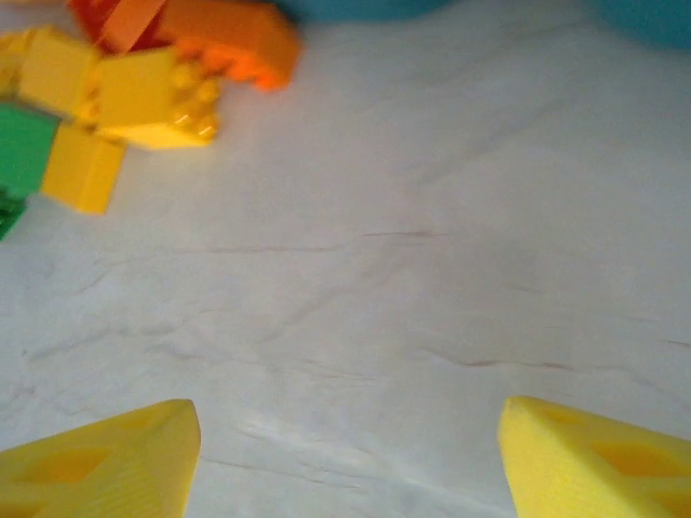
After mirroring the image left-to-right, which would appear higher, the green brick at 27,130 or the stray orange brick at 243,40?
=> the stray orange brick
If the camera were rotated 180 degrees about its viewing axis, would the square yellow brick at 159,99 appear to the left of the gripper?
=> no
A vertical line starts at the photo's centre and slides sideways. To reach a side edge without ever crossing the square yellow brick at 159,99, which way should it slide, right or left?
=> right
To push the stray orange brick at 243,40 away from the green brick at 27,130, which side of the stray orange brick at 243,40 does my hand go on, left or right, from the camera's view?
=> left
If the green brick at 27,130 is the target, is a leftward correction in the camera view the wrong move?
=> no
